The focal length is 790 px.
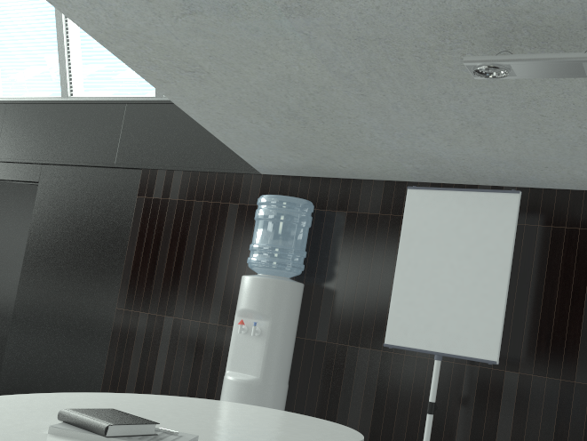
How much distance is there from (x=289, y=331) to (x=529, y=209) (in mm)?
1643

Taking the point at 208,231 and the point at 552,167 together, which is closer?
the point at 552,167

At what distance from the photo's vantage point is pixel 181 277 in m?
5.77

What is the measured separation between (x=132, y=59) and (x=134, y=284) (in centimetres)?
229

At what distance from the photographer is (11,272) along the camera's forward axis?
6.58m

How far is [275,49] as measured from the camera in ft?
12.1

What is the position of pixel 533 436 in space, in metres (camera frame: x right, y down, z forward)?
(1.38, 1.24, 4.58)

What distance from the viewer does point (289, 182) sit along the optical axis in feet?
18.2

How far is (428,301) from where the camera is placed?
4.56 metres

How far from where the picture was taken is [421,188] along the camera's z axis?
4.71 meters

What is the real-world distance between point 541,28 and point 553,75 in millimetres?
184

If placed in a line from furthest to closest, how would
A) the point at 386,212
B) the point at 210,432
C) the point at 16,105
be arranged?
the point at 16,105 → the point at 386,212 → the point at 210,432

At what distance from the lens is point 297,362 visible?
5274 mm

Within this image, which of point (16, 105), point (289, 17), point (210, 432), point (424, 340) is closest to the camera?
point (210, 432)

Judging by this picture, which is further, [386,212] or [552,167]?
[386,212]

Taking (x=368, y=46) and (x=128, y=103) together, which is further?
(x=128, y=103)

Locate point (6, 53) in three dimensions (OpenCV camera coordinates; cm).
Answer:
(-255, -148, 690)

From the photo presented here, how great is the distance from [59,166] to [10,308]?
1.26 m

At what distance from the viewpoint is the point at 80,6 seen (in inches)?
144

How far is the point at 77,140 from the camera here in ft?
21.2

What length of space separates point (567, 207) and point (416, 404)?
58.4 inches

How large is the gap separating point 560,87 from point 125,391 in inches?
151

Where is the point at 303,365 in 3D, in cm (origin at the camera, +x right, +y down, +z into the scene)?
(6, 97, 525)
